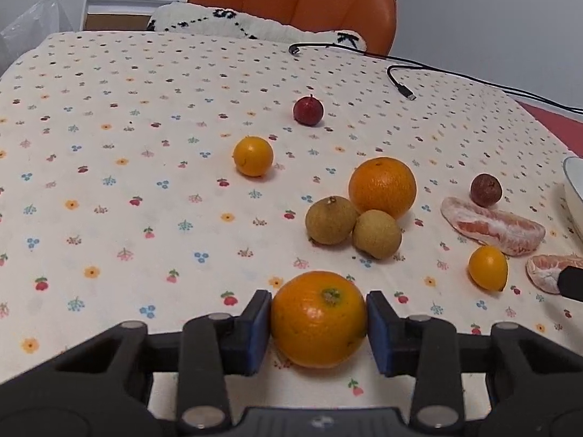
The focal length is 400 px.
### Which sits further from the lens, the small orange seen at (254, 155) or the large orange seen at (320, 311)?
the small orange

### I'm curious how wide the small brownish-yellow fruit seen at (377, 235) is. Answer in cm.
2.7 cm

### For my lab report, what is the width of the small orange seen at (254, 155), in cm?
2.5 cm

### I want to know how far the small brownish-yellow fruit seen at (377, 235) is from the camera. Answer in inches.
8.4 in

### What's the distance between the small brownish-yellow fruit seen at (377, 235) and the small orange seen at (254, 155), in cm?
9.0 cm

